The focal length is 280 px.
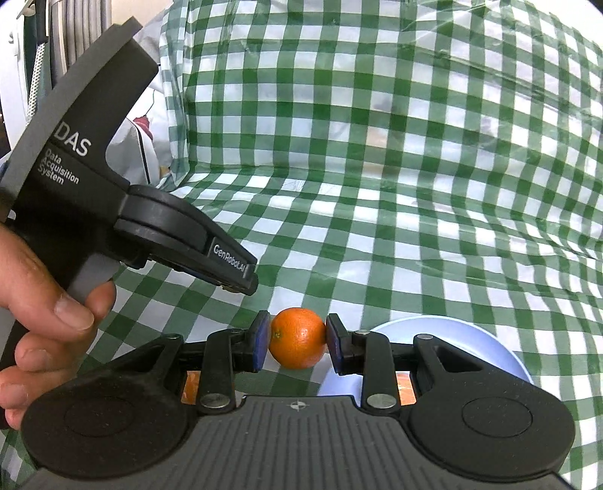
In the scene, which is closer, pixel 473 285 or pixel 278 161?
pixel 473 285

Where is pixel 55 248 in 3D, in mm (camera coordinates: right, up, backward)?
(-97, -1, -80)

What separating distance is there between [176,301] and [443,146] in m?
0.422

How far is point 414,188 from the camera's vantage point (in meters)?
0.427

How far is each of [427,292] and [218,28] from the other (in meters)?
0.520

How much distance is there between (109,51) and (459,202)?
47.6 cm

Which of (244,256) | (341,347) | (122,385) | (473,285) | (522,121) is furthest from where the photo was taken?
(522,121)

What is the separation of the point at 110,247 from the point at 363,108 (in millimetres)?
397

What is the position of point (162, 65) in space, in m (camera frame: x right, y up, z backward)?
(-0.244, 0.322, -0.383)

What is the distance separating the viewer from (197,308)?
0.850 ft

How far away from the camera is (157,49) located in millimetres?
389

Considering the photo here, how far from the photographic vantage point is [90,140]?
0.246 feet

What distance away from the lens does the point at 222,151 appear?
0.468 meters

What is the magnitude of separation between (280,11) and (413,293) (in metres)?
0.468

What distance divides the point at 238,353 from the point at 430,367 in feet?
0.202

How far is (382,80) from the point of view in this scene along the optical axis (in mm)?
355

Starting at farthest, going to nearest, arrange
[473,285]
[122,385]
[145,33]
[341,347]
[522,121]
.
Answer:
[145,33]
[522,121]
[473,285]
[341,347]
[122,385]

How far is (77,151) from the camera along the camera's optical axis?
0.071 m

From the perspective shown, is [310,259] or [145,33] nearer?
[310,259]

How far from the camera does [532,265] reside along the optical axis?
297mm

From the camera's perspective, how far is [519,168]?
0.350 meters

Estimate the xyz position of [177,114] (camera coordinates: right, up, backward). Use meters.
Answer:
(-0.209, 0.222, -0.410)

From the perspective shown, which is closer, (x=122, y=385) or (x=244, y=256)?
(x=122, y=385)
